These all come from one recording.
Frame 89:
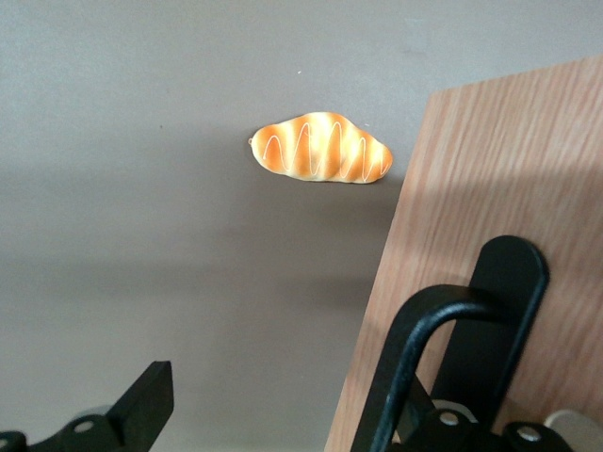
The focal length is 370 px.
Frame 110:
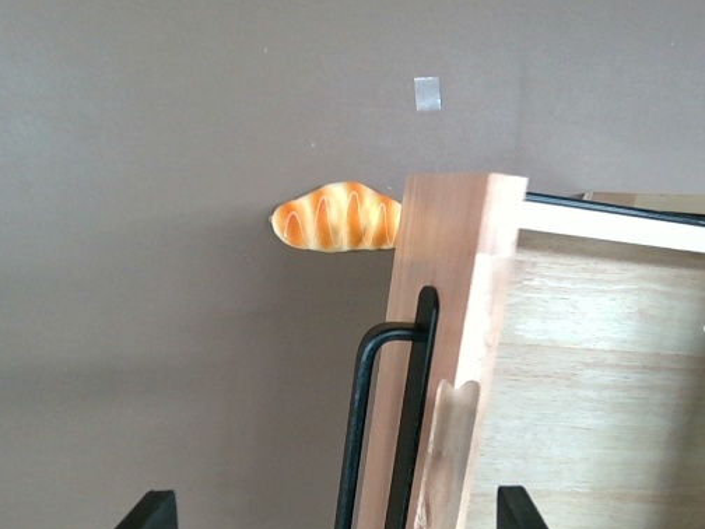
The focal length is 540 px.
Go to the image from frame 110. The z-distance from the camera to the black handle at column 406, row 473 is 26.2 centimeters.
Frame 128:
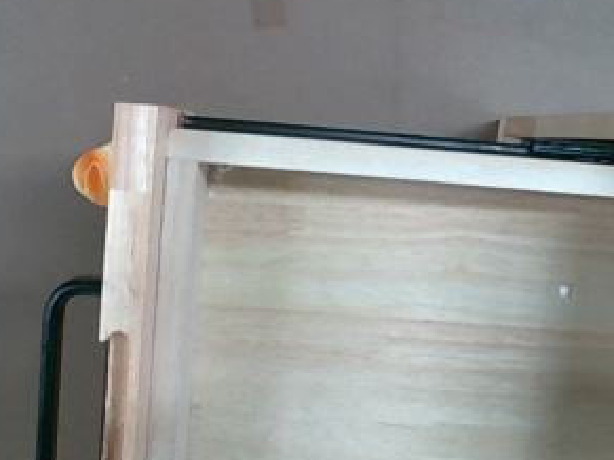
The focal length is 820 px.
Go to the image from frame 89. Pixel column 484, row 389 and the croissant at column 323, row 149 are 23.7 centimeters apart.
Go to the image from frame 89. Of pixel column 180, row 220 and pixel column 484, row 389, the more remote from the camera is pixel column 180, row 220.
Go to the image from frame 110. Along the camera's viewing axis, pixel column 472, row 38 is 51.7 centimeters out.
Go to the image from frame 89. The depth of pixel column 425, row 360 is 16.4 centimeters.
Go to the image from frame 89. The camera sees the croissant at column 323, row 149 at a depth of 32.2 centimeters.
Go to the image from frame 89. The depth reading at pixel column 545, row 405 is 11.4 centimeters.
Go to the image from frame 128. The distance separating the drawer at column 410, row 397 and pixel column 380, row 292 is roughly 5.7 centimeters.
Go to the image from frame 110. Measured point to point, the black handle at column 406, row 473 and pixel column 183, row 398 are 32.7 centimeters apart.
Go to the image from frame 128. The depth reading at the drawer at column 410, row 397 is 41.9 centimeters.
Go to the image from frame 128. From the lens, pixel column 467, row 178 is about 34.5 centimeters away.
